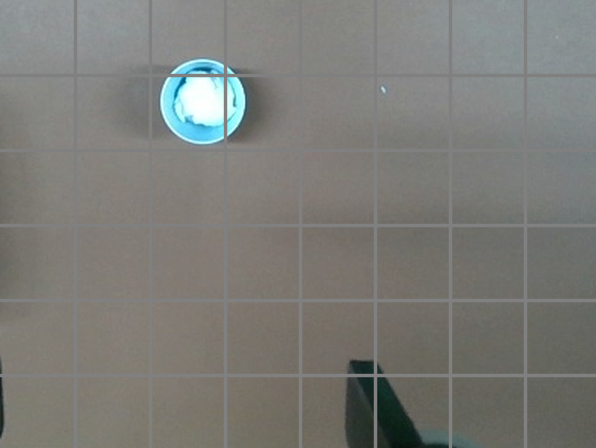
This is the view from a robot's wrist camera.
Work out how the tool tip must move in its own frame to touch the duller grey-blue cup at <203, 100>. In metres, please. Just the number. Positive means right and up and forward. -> [0.001, 0.094, 0.439]
